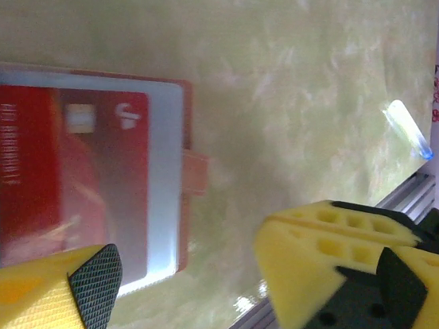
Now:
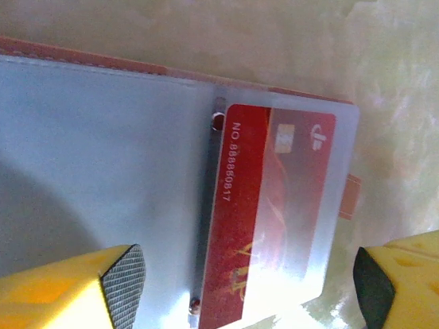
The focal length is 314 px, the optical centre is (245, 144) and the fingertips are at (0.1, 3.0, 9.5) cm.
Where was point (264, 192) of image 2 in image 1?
[65, 174]
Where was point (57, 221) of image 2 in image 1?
out of view
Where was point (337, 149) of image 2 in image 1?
[159, 126]
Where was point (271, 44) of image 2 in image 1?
[68, 27]
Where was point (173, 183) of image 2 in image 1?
out of view
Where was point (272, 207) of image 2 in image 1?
[81, 188]
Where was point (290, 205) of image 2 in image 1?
[107, 185]
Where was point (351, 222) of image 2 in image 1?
[218, 199]
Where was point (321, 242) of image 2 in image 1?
[162, 220]
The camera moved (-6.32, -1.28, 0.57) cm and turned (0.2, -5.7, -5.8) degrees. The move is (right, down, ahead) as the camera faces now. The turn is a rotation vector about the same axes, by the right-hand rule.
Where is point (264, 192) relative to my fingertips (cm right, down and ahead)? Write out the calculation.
In image 1: (65, 174)
Lens distortion: small
Without the rotation = (65, 174) rotated by (-0.2, 5.7, 5.8) degrees = (102, 158)
Parallax in x = 102 - 264 = -162 px
Pixels from centre = 102 - 245 = -143 px
Depth = (focal length * move right - pixels from centre * move ahead) / parallax = (314 * (-6.32) - (-143) * 0.57) / (-162) = (-1984.48 - (-81.51)) / (-162) = -1902.97 / (-162) = 11.7 cm
Right of the camera = (x - centre x) * depth / focal length = (264 - 245) * 11.7 / 314 = 0.7 cm
Down from the camera = (y - centre y) * depth / focal length = (192 - 144) * 11.7 / 314 = 1.8 cm
From the fingertips = (right, down, depth) - fingertips = (0.7, 1.8, 11.7) - (0.1, 3.0, 9.5) = (0.6, -1.2, 2.2) cm
Is that point where the fingertips would close? no
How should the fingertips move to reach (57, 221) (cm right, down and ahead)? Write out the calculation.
In image 1: out of view, so can't triangulate
Estimated depth ≈ 7.9 cm
Right of the camera = (x - centre x) * depth / focal length = (57 - 245) * 7.9 / 314 = -4.7 cm
Down from the camera = (y - centre y) * depth / focal length = (221 - 144) * 7.9 / 314 = 1.9 cm
From the fingertips = (right, down, depth) - fingertips = (-4.7, 1.9, 7.9) - (0.1, 3.0, 9.5) = (-4.8, -1.1, -1.6) cm
Is that point where the fingertips would close? maybe
